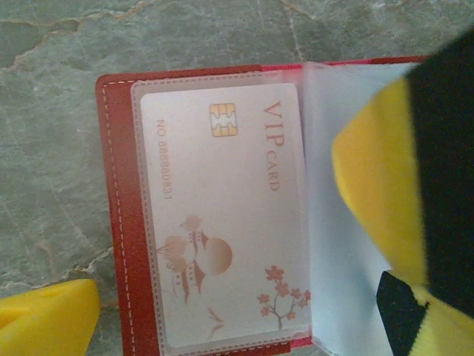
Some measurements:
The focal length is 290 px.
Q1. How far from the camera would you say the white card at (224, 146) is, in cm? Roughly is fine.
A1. Approximately 10cm.

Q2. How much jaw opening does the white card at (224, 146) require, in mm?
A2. Approximately 52mm.

